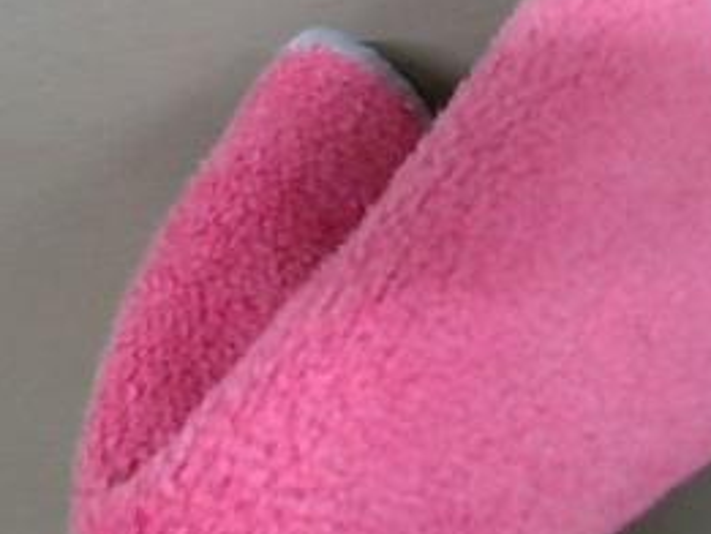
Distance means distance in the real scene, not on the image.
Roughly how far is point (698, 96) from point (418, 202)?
0.173ft

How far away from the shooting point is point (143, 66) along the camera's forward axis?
0.684 ft

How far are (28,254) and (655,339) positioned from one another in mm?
136

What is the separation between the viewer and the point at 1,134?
215 mm

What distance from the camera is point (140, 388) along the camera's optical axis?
0.475ft

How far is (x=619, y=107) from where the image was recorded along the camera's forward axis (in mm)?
151

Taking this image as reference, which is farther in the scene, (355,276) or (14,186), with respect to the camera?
(14,186)

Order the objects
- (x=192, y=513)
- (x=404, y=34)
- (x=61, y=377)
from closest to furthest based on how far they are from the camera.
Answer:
(x=192, y=513) → (x=404, y=34) → (x=61, y=377)

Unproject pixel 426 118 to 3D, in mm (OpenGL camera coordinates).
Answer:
(13, 27, -189)

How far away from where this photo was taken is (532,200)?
0.14 metres

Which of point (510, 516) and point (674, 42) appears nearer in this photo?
point (510, 516)

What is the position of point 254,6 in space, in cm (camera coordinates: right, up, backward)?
(-2.0, 5.1, -20.3)

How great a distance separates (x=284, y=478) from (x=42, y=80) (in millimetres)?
125

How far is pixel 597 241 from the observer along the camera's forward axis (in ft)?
0.47

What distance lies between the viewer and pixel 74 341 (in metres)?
0.23

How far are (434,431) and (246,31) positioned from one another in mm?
108

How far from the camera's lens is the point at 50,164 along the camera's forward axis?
21.6cm
